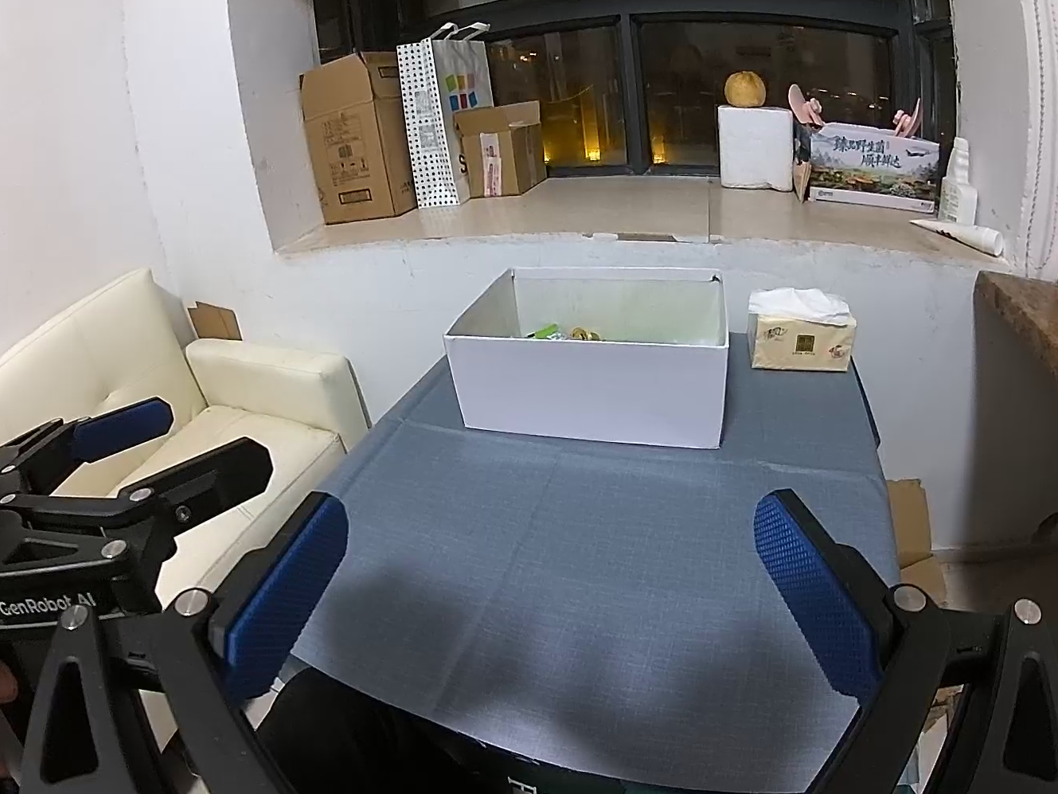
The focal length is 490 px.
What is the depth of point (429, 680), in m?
0.29
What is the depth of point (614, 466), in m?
0.48
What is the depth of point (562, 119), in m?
1.19
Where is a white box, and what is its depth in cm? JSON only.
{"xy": [650, 384], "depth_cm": 45.7}
